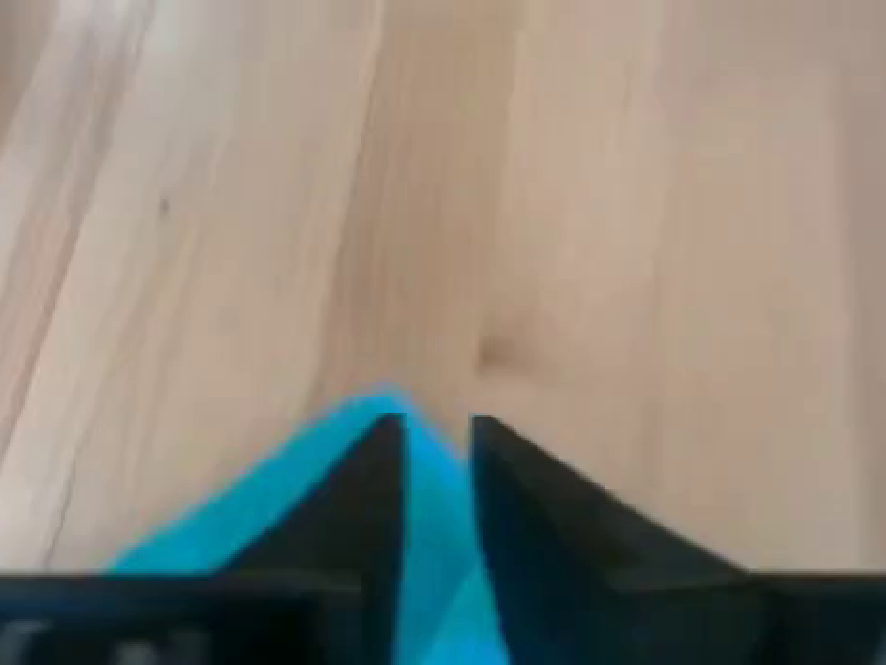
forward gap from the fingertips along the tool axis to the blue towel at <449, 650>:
1 centimeter
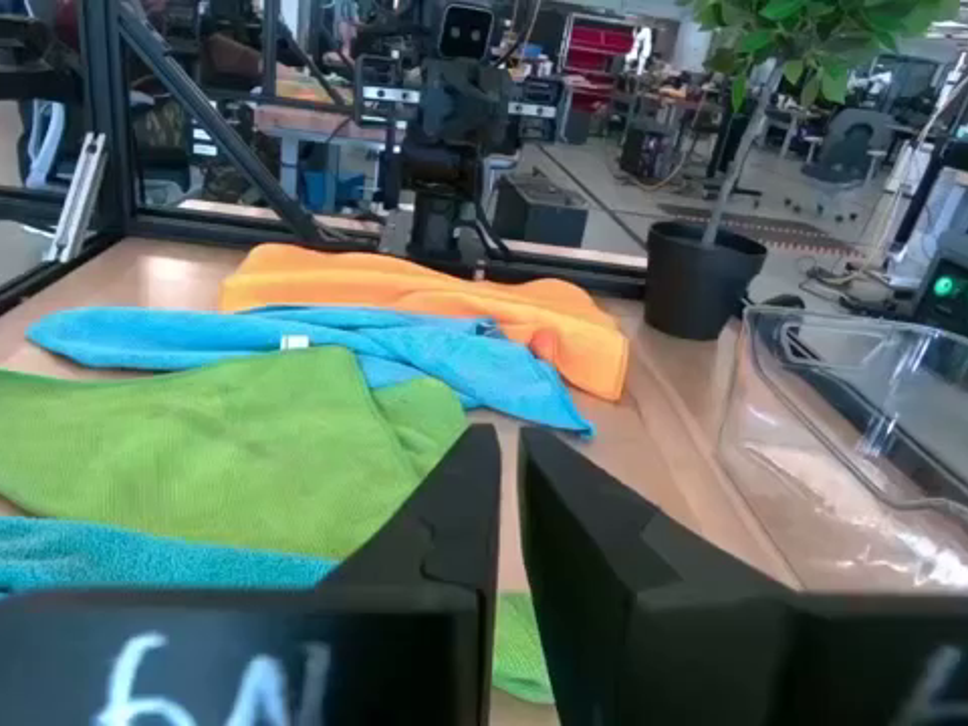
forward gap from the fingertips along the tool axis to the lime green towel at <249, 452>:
27 centimeters
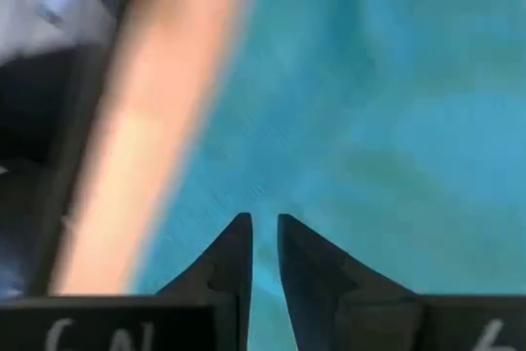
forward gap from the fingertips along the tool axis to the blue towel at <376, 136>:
6 centimeters
